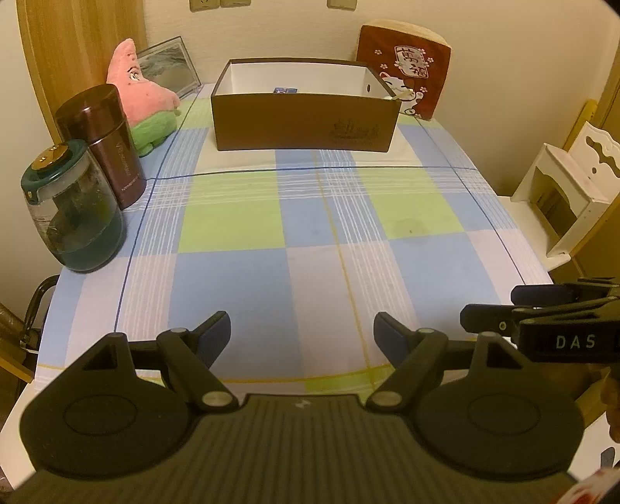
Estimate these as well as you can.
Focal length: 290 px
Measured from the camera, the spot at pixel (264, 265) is 37 centimetres away.
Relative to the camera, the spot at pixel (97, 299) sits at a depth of 31 centimetres.
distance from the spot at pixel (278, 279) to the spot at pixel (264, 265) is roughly 3 centimetres
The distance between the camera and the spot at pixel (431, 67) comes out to 55 centimetres.
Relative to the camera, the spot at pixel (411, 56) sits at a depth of 56 centimetres.
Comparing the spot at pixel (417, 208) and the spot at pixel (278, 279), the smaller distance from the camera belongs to the spot at pixel (278, 279).
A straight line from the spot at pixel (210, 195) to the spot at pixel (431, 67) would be 59 centimetres long.
